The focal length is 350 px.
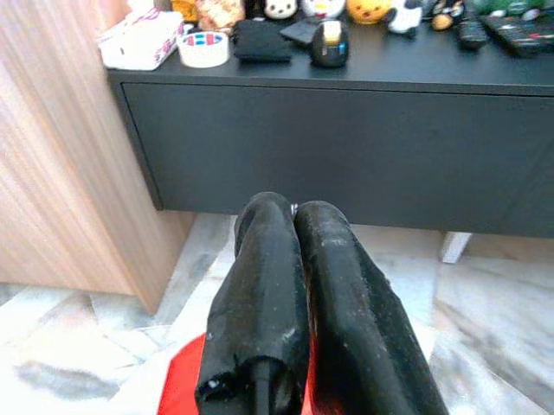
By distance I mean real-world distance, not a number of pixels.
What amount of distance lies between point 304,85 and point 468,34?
349 mm

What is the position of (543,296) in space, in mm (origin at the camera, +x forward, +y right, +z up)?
(877, 675, -241)

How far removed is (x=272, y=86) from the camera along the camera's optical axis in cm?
58.6

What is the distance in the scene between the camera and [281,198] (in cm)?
8.8

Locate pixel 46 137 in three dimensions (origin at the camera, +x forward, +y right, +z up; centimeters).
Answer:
(51.0, -33.5, 9.5)

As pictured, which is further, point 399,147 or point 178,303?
point 178,303

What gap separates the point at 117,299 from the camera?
905 millimetres

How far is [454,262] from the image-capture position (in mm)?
954

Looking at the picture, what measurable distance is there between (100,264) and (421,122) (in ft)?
2.260

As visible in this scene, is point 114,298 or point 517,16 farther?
point 114,298

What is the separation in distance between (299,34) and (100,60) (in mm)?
362

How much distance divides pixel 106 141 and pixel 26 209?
0.194 meters

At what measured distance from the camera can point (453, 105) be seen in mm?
573

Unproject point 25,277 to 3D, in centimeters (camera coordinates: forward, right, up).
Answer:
(82.4, -59.1, -18.1)

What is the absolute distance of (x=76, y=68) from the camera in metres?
0.546

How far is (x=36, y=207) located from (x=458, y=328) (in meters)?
0.936

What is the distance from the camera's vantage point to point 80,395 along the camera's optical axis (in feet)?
2.449

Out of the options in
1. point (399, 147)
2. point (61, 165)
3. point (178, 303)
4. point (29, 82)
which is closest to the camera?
point (29, 82)

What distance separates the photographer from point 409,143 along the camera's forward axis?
629 millimetres

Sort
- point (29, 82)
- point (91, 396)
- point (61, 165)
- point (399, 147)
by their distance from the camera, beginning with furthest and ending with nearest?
point (91, 396)
point (399, 147)
point (61, 165)
point (29, 82)

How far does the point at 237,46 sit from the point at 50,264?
0.614m

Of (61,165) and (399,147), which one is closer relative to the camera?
(61,165)

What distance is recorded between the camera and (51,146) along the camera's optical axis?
0.522m
